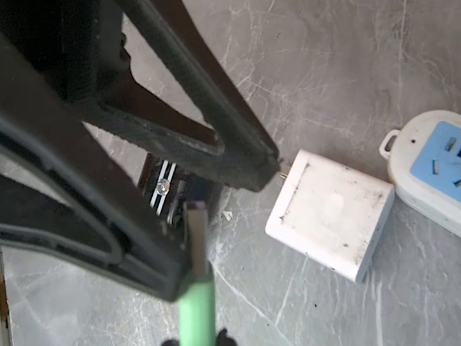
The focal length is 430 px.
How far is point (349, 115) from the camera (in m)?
0.291
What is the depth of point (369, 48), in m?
0.302
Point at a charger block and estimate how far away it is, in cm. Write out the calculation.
Position in the image: (330, 208)
Edges: (281, 192), (379, 235)
Apparent size = √((379 − 281)² + (235 − 192)²) = 107 px
True size ≈ 5.7 cm
Depth = focal length × true size / apparent size = 430 × 5.7 / 107 = 22.9 cm
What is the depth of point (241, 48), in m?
0.347
